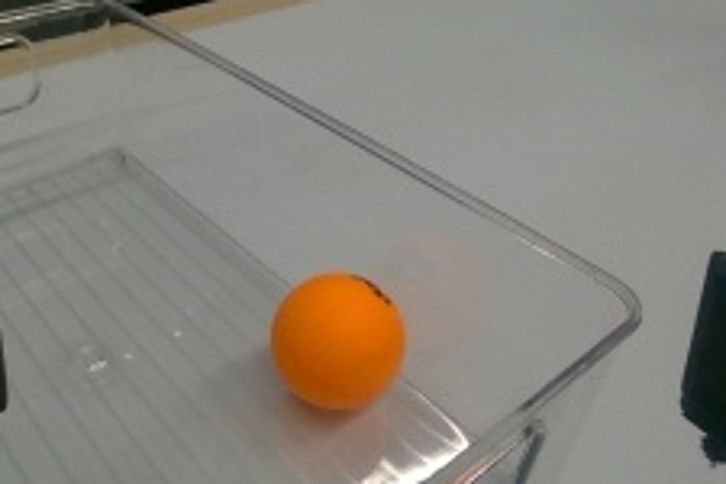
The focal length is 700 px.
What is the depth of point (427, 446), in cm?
21.5
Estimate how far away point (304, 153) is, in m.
0.232
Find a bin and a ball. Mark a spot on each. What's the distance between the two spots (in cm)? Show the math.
Bin: at (372, 166), depth ~ 20.7 cm
Ball: at (337, 337), depth ~ 20.0 cm
Offset in the image plane ~ 5.0 cm
Depth offset = 20.7 - 20.0 = 0.7 cm
Straight-line distance = sqrt(offset in the image plane**2 + depth offset**2) = sqrt(5.0**2 + 0.7**2) = 5.0 cm
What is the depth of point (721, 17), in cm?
55.2
